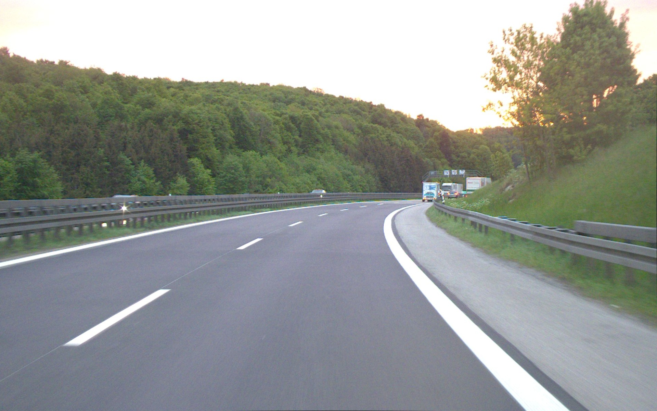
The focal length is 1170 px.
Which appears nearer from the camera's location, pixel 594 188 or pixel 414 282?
pixel 414 282

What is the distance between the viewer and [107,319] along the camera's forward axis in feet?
44.6

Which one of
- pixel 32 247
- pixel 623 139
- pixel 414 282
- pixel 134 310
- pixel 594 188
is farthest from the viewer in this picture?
pixel 623 139

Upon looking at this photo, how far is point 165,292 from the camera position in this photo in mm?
16972

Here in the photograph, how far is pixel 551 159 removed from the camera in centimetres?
6083

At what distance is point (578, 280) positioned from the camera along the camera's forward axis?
19380 mm

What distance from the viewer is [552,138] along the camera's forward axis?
186 feet

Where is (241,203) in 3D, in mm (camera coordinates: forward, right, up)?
(64849, -4672, -111)

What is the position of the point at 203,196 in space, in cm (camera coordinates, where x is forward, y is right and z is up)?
(5404, -568, 24)

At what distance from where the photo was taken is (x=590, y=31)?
58567 mm

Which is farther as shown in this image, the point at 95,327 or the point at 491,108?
the point at 491,108

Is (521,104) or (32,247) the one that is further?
(521,104)

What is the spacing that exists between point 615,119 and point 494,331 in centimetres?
4768

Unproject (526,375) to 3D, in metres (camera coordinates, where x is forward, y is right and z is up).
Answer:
(9.91, 1.69, -1.46)

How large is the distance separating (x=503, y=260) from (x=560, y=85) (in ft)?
113

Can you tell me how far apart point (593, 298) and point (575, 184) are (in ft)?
108

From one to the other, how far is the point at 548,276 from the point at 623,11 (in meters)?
41.2

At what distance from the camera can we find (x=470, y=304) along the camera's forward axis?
1584cm

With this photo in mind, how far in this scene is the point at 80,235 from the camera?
108ft

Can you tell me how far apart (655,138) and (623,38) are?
22.7 feet

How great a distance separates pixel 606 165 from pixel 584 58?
6960 mm

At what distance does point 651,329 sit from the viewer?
13.0 metres

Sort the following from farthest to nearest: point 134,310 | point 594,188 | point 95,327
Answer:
1. point 594,188
2. point 134,310
3. point 95,327
